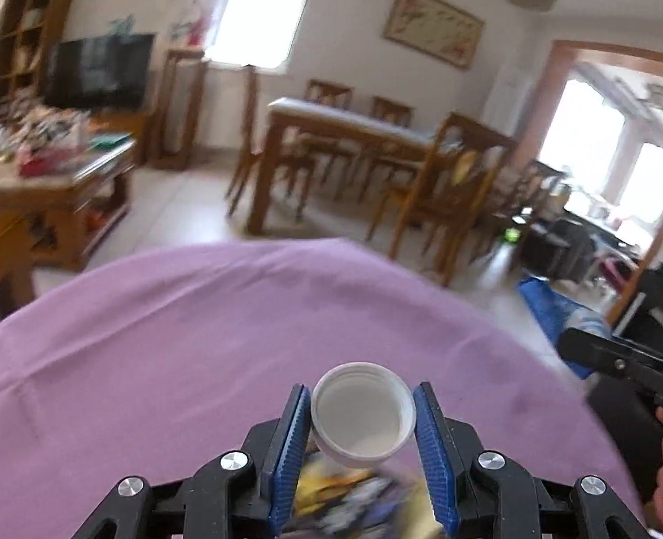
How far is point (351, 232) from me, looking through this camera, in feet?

about 8.1 ft

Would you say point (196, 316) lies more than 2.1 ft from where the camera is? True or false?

false

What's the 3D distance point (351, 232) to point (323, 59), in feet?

about 6.1 ft

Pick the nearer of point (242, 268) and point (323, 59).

point (242, 268)

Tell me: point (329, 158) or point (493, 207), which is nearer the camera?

point (493, 207)

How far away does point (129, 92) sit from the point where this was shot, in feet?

about 8.3 ft

